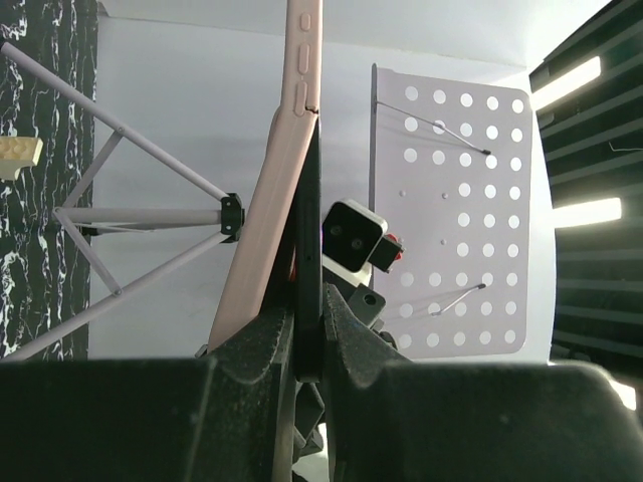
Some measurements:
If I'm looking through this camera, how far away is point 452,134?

56.3 cm

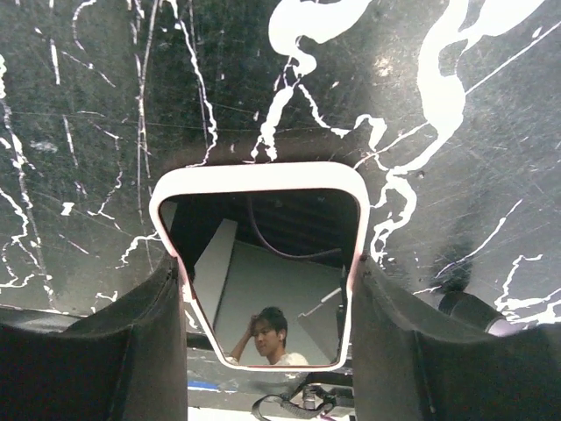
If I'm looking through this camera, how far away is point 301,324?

17.0 cm

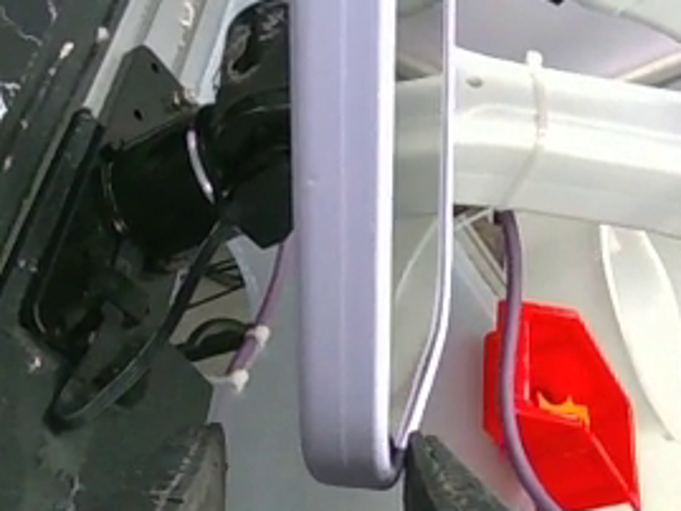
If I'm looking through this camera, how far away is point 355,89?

11.3 cm

